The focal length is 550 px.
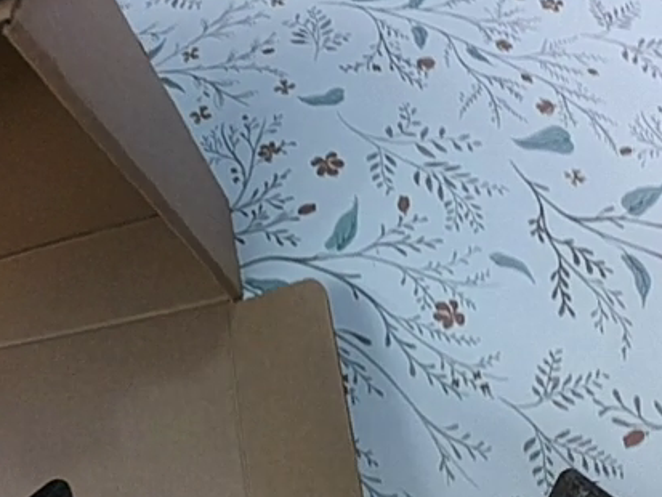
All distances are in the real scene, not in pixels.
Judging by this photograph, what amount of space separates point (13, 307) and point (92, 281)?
2.18 inches

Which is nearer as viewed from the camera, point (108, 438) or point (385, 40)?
point (108, 438)

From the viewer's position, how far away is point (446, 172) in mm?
279

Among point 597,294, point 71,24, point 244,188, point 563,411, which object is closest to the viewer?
point 71,24

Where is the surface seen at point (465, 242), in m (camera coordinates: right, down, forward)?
(0.065, -0.003, 0.259)

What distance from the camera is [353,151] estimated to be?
0.966ft

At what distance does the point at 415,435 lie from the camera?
0.220 metres

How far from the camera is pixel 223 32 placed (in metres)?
0.362

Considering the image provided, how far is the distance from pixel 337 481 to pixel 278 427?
36mm

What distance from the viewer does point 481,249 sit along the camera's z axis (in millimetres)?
256

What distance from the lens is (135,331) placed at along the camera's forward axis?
0.262 m

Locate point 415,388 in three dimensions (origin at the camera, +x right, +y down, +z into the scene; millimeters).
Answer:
(37, 61, 230)

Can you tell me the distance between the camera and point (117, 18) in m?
0.176

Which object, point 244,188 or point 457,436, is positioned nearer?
point 457,436

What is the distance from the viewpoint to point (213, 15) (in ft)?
1.229

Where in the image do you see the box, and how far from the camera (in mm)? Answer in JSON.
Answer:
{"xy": [80, 446], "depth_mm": 236}

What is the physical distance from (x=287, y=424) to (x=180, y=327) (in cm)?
7.4

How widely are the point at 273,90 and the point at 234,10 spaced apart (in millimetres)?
98

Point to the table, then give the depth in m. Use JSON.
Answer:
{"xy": [560, 172], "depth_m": 0.269}
